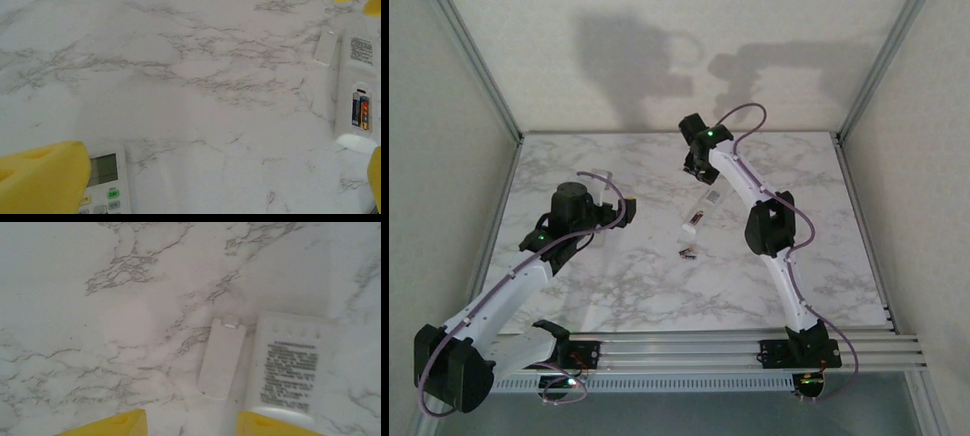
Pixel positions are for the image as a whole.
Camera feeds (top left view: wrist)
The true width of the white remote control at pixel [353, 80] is 5.2 cm.
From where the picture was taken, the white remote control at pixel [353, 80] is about 35.9 cm away.
